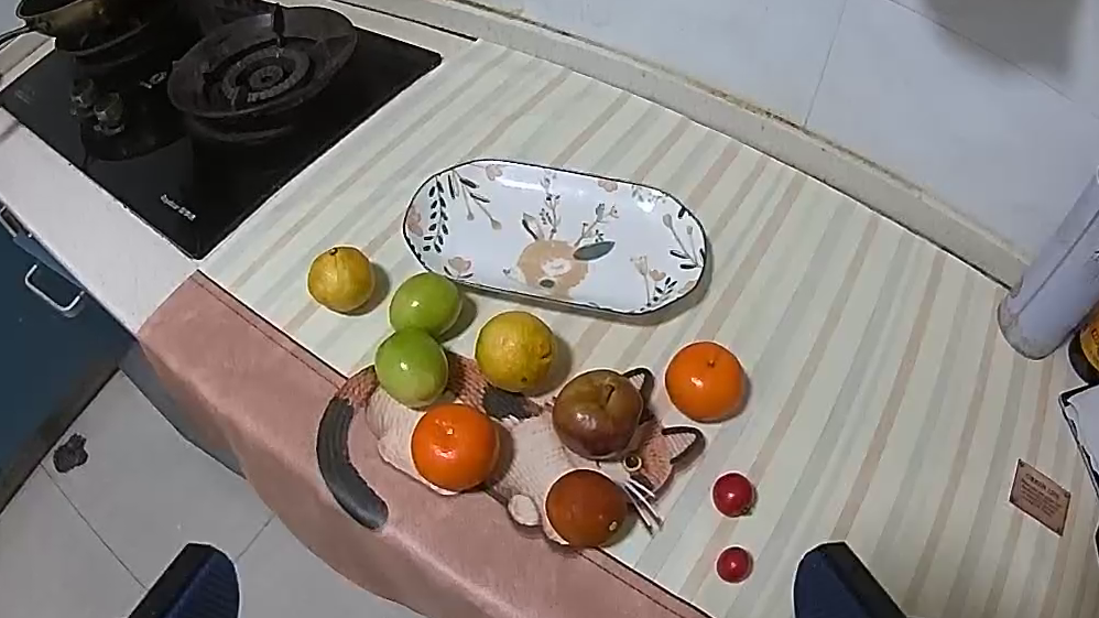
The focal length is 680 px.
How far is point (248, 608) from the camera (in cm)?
118.2
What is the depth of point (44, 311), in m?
1.167
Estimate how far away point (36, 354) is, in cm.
119.8
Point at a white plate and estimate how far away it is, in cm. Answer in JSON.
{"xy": [519, 230], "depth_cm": 63.3}
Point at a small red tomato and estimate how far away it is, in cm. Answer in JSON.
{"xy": [732, 494], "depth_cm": 47.6}
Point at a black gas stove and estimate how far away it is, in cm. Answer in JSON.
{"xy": [102, 106], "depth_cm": 73.1}
